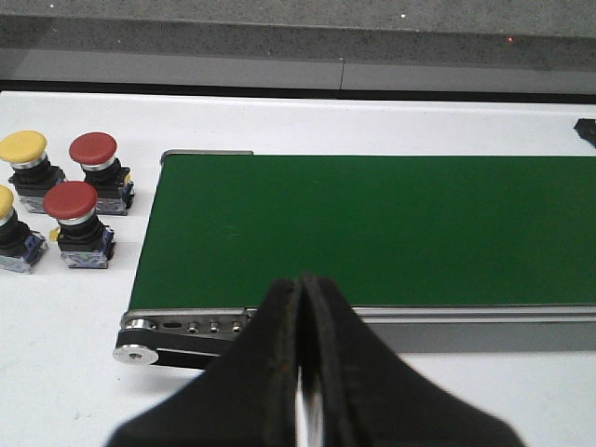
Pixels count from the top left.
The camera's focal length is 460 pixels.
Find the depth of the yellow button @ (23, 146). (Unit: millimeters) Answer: 387
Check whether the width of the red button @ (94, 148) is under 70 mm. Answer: yes
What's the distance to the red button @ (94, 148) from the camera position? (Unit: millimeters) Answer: 390
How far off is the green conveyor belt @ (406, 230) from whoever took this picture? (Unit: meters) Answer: 0.355
